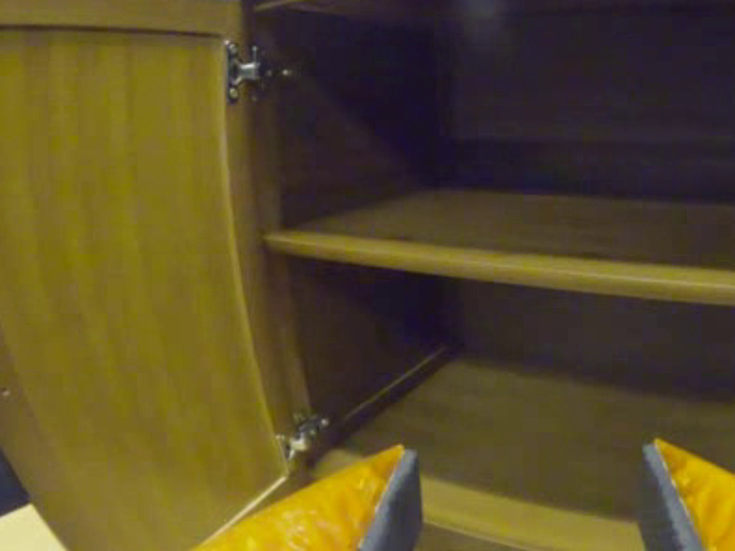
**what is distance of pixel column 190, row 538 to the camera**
About 493 millimeters

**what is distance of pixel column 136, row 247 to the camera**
About 421 millimeters

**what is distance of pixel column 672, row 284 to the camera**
About 306 millimeters

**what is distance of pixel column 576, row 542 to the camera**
About 450 millimeters

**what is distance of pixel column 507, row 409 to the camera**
About 687 millimeters

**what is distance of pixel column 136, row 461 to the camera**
About 445 millimeters

